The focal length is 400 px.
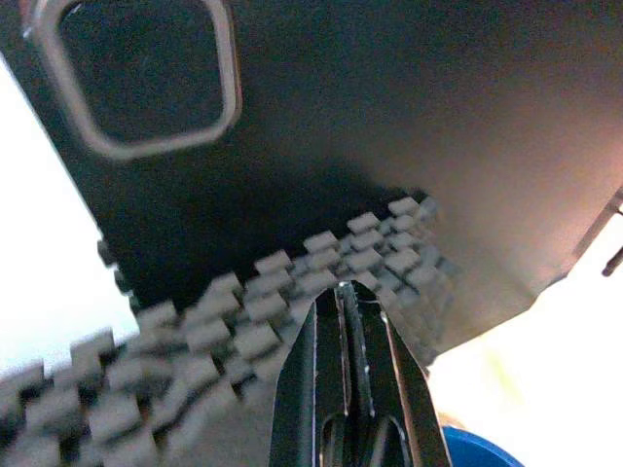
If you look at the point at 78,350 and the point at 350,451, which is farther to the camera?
the point at 78,350

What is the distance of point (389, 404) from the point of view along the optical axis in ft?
0.223

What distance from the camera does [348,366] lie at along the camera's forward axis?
0.076 metres

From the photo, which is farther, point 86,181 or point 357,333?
point 86,181

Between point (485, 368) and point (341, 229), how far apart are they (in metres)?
0.690

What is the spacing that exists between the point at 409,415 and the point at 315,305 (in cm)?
3.4

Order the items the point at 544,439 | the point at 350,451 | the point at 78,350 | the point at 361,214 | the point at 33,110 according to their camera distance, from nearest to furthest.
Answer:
the point at 350,451
the point at 33,110
the point at 78,350
the point at 361,214
the point at 544,439

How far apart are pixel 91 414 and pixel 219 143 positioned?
219mm

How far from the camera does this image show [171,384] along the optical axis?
302 mm

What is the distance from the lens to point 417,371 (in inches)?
3.08

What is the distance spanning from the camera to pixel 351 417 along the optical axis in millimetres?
70

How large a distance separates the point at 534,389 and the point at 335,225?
759 mm

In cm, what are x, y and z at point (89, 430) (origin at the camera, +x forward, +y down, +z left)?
(27.8, 14.1, 15.9)

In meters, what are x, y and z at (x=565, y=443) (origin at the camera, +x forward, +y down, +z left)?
(0.813, 0.439, -0.523)

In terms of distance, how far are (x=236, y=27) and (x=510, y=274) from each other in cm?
77.9

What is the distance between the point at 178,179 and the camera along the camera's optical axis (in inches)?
12.08

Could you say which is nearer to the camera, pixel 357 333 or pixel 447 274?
pixel 357 333

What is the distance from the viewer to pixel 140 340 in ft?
1.043

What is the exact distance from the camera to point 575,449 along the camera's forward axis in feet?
2.644

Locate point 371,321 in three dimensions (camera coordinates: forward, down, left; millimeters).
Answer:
(85, 19, -12)

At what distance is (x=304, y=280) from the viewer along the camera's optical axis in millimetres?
368

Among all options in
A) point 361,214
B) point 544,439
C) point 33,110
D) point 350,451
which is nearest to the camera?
point 350,451
